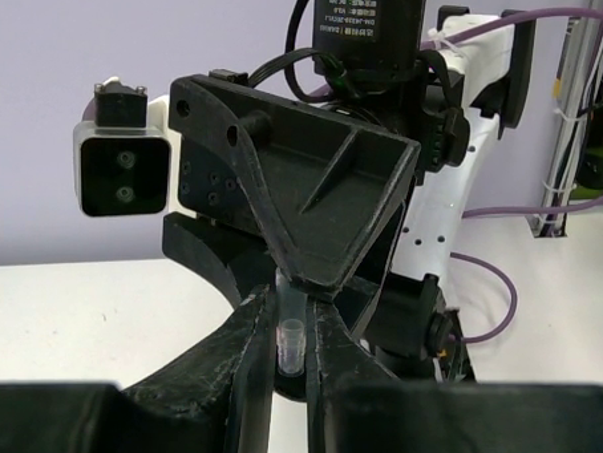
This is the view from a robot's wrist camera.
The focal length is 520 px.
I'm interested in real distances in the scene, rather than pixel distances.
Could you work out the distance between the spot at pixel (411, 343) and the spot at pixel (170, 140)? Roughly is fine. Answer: Approx. 316 mm
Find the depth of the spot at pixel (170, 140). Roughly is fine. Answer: Approx. 252 mm
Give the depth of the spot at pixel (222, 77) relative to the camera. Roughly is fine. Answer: Approx. 218 mm
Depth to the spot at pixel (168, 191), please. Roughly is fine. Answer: Approx. 263 mm
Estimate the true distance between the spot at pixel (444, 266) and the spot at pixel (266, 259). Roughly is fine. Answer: Approx. 320 mm
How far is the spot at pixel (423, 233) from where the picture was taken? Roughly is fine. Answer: Approx. 501 mm
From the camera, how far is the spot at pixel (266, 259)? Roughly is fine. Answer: Approx. 212 mm
